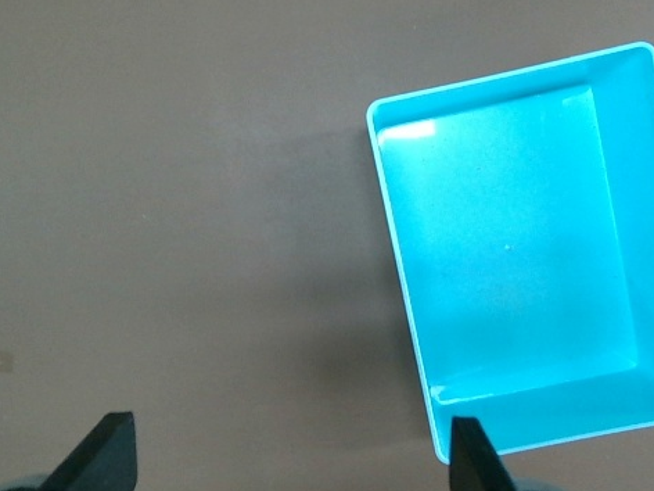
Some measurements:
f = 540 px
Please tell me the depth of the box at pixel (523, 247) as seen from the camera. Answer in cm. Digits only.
54.1
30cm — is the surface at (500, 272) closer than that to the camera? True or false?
false
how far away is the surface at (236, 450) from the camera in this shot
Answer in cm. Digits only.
58.0
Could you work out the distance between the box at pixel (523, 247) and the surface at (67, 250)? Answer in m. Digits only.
0.476
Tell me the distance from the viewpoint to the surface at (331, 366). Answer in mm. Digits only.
566
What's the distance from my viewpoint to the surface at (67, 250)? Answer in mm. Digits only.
571
